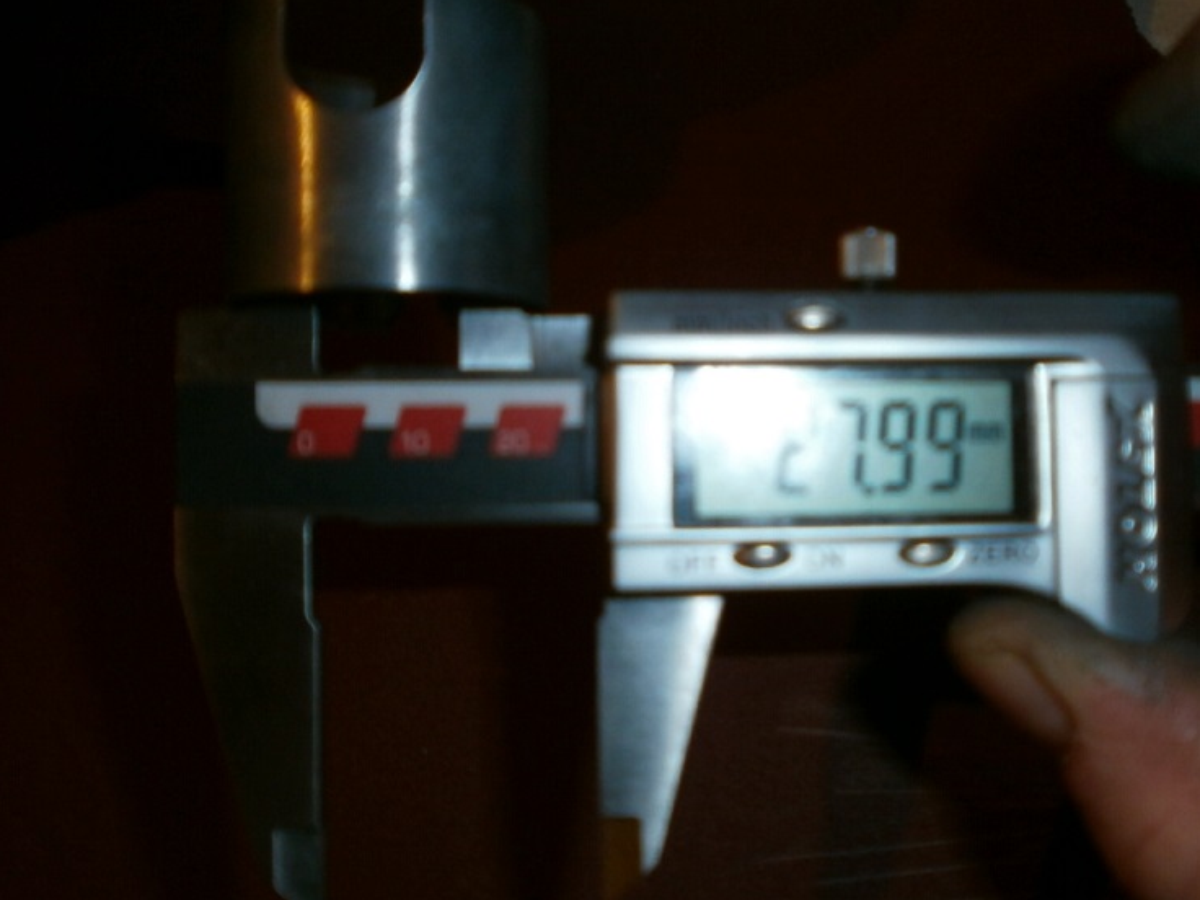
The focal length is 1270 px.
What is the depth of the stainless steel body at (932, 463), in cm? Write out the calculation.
Edge pixels: (606, 460), (1184, 467)
True size ≈ 6.1 cm
Size in the image = √((1184 − 606)² + (467 − 460)²) = 578 px
Depth = focal length × true size / size in the image = 1270 × 6.1 / 578 = 13.4 cm
